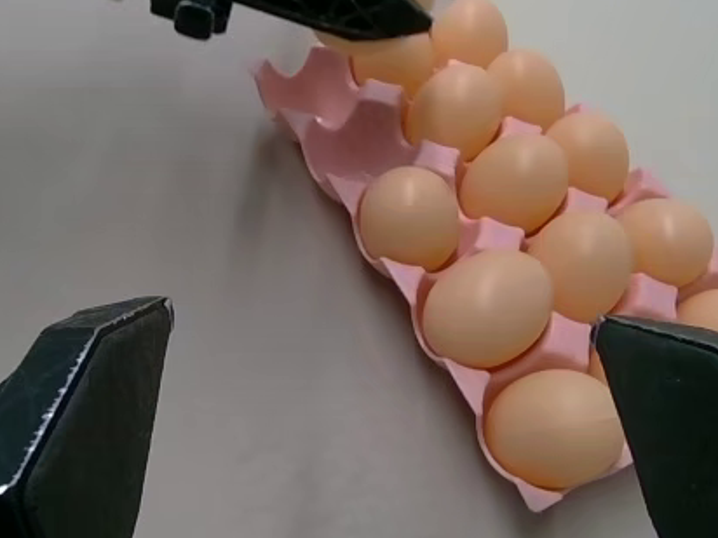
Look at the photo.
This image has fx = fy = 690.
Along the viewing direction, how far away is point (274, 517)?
It's roughly 22.7 cm from the lens.
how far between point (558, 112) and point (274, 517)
About 21.6 cm apart.
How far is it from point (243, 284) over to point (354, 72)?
It's about 12.2 cm.
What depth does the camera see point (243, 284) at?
The camera is 28.2 cm from point (243, 284).
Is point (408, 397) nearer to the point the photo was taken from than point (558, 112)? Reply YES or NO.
YES
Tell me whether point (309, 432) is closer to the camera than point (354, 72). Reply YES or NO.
YES
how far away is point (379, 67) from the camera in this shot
About 32.3 cm.
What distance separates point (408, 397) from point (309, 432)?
It comes to 4.1 cm.
